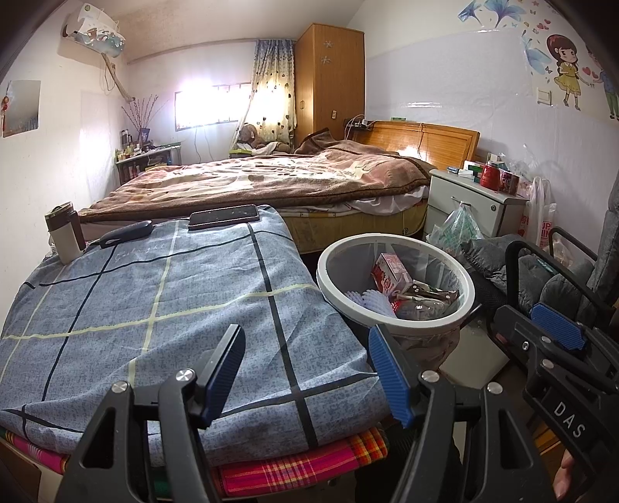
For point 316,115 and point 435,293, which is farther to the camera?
point 316,115

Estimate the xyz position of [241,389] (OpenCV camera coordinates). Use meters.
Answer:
(-0.054, 0.102, 0.176)

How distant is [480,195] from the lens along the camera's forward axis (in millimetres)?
675

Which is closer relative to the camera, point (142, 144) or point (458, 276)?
point (458, 276)

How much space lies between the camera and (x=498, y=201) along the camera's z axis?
609mm

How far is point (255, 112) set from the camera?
7.786 feet

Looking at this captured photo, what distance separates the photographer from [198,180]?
1201 millimetres

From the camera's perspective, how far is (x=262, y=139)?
2523 millimetres

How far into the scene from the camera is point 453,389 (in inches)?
2.50

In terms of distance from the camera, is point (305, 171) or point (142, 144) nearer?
point (305, 171)

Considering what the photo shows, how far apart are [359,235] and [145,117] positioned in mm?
3089

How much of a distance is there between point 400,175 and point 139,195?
1300 mm

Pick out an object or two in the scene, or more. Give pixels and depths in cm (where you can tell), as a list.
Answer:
- white-and-brown flask (64,236)
- brown blanket (263,182): 108.3 cm
- black case (126,233): 41.8 cm
- phone (224,218): 49.3 cm
- blue checked cloth (217,279): 31.2 cm

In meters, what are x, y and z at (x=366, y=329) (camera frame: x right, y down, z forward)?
(0.067, 0.070, 0.257)

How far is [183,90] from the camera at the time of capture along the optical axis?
77.68 inches

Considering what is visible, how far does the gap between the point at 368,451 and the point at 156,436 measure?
0.511ft

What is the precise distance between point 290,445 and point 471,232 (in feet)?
2.989

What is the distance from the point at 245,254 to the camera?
1.192ft
